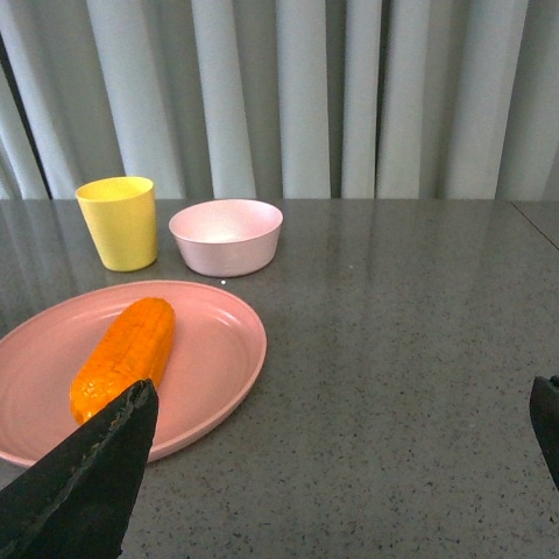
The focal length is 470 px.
Prompt: Suppose the plate near 16,396 gets bumped rightward in the photo. Does that move it toward the centre?
Response: Yes

Prompt: Would pulling the plate near 16,396 to the left bring it closer to the centre of the photo?
Response: No

